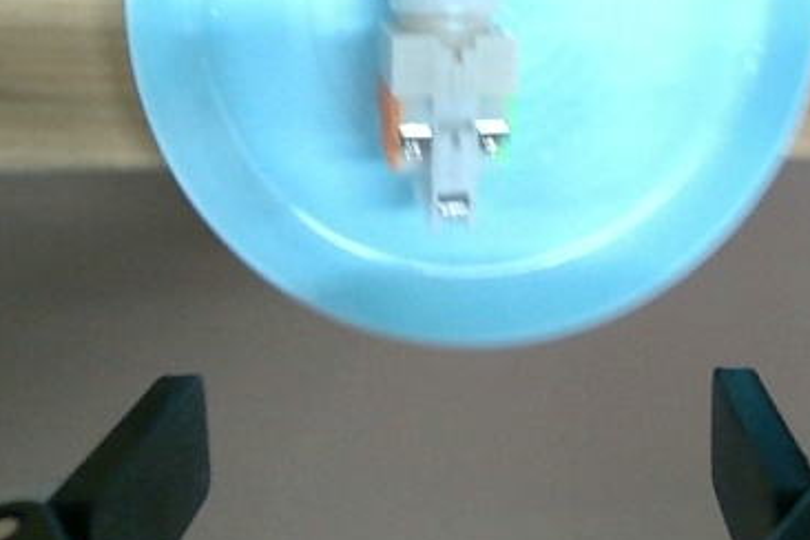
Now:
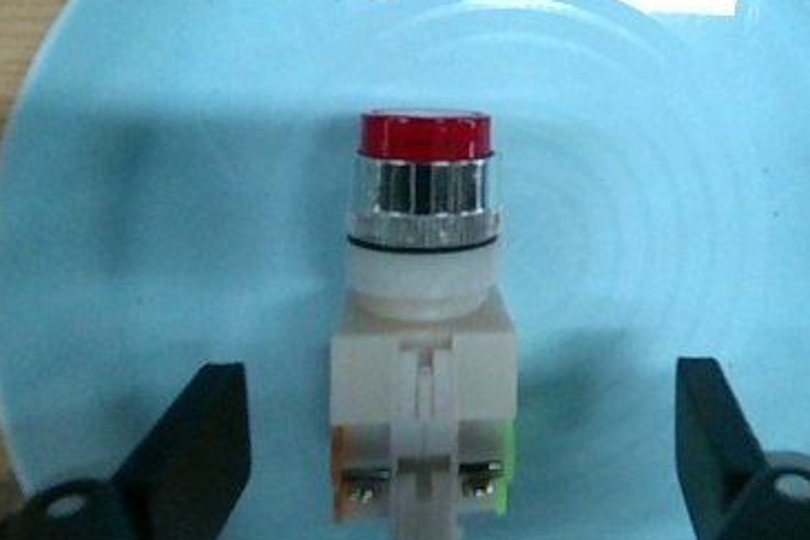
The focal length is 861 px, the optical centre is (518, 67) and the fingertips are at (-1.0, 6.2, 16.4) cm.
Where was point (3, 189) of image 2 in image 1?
out of view
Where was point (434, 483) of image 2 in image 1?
[462, 137]
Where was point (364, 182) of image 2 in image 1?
out of view
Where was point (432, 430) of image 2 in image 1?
[461, 101]
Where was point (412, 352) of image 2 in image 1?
[448, 48]
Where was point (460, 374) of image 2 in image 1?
[480, 64]
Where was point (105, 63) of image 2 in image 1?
out of view
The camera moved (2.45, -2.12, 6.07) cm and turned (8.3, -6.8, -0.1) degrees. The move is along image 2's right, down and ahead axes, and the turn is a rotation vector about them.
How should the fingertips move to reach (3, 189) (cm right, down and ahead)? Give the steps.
Match in image 1: out of view, so can't triangulate
Depth by eye ≈ 14.5 cm
Right of the camera = (x - centre x) · depth / focal length = (3 - 518) · 14.5 / 861 = -8.7 cm
Down from the camera = (y - centre y) · depth / focal length = (189 - 67) · 14.5 / 861 = 2.1 cm
From the fingertips = (right, down, depth) - fingertips = (-8.7, 2.1, 14.5) - (-1.0, 6.2, 16.4) = (-7.7, -4.1, -1.9) cm
Would the fingertips close on that exact spot? no
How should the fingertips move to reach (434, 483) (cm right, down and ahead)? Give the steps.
Match in image 1: (462, 137)
Lens distortion: small
Corrected for the turn = (462, 137) rotated by (-8.3, 6.8, 0.1) degrees = (564, 265)
Shift in y = 265 - 483 = -218 px
Pixels from centre = 265 - 67 = 198 px
Depth = (focal length · move down - pixels from centre · move ahead) / shift = (861 · (-2.12) - 198 · 6.07) / (-218) = (-1825.32 - 1201.86) / (-218) = -3027.18 / (-218) = 13.9 cm
Right of the camera = (x - centre x) · depth / focal length = (434 - 518) · 13.9 / 861 = -1.4 cm
Down from the camera = (y - centre y) · depth / focal length = (483 - 67) · 13.9 / 861 = 6.7 cm
From the fingertips = (right, down, depth) - fingertips = (-1.4, 6.7, 13.9) - (-1.0, 6.2, 16.4) = (-0.4, 0.5, -2.5) cm
Would the fingertips close on that exact spot? maybe
